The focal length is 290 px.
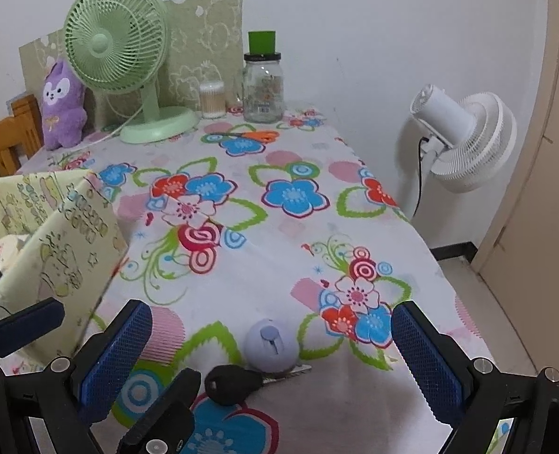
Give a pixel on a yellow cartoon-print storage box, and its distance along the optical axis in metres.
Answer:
(52, 237), 0.160 metres

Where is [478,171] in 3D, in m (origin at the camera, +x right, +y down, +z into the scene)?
(0.444, -0.121, 0.524)

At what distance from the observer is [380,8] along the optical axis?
524 millimetres

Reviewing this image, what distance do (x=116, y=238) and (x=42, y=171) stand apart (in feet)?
1.261

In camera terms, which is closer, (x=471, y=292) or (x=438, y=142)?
(x=438, y=142)

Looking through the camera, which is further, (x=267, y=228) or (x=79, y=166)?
(x=79, y=166)

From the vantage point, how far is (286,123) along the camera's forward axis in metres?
0.551

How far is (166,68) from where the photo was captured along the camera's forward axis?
560 millimetres

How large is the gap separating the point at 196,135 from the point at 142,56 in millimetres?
184

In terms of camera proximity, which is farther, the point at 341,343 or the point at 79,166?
the point at 79,166

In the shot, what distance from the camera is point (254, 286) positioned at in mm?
244

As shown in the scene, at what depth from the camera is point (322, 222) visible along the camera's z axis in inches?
12.25

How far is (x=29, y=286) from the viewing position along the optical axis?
0.133 metres

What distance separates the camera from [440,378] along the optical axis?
0.068 meters

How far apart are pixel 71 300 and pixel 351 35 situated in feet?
2.403

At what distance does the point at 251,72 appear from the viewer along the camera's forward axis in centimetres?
48.9

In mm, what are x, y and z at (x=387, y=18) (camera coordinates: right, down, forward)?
(273, -514, 542)

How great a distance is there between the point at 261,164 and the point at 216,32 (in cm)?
38.1
